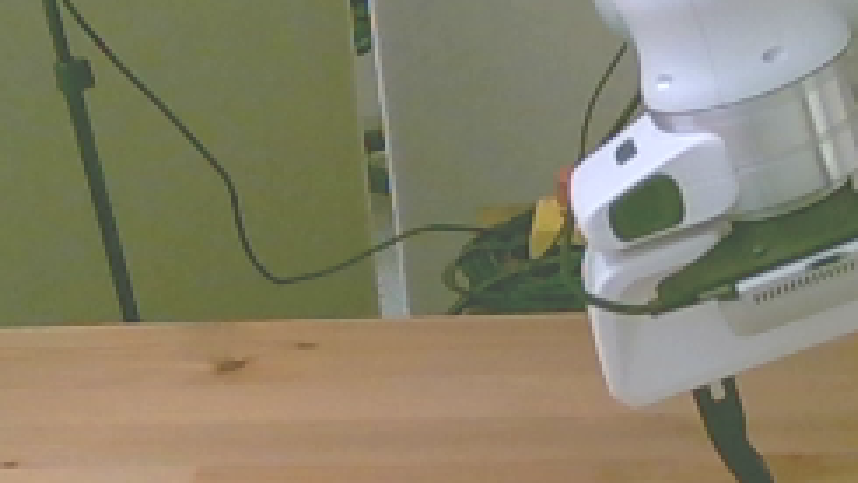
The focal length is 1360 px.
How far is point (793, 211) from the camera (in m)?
0.564
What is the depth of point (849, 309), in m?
0.599
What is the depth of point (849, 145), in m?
0.549
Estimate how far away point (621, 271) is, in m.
0.577
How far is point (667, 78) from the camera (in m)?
0.542
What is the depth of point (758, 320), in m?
0.599
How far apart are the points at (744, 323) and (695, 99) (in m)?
0.109
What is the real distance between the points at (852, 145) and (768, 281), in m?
0.071
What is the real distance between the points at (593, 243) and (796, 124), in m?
0.094
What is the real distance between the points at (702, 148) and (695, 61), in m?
0.034
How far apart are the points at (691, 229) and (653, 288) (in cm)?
3.6
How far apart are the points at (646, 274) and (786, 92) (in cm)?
10.0
